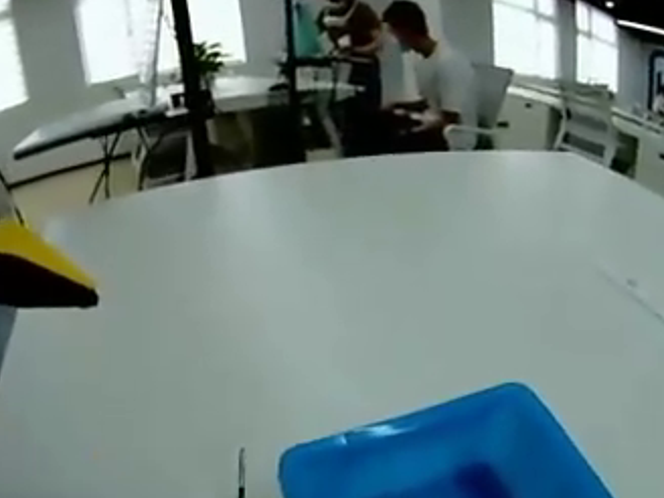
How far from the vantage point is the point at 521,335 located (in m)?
0.305

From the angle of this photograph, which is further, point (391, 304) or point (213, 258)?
point (213, 258)

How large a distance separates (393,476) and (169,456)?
11.8cm

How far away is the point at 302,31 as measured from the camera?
5.558 ft

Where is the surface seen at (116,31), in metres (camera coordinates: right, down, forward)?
(-1.905, -2.199, 3.386)

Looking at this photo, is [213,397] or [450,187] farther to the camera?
[450,187]

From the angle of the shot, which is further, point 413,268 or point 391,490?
point 413,268

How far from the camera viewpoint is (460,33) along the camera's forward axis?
11.100ft

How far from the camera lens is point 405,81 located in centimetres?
405.6

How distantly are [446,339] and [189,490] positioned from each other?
0.202 meters

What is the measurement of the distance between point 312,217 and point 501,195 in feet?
0.985

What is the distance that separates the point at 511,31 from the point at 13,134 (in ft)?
18.504

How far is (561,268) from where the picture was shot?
16.09 inches

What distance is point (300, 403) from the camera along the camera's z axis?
0.782 feet

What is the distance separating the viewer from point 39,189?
3.335 metres

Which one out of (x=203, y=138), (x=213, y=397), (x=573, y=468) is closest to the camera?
(x=573, y=468)

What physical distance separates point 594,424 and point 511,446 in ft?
0.323

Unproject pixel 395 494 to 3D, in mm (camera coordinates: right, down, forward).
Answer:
(35, 112, 177)

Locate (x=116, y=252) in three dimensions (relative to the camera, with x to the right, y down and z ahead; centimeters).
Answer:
(-22.6, -0.1, 41.4)

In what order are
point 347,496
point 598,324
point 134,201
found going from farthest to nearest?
point 134,201 → point 598,324 → point 347,496

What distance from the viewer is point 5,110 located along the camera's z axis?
3173 millimetres

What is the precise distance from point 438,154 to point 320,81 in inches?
58.81

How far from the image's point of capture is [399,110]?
2167mm
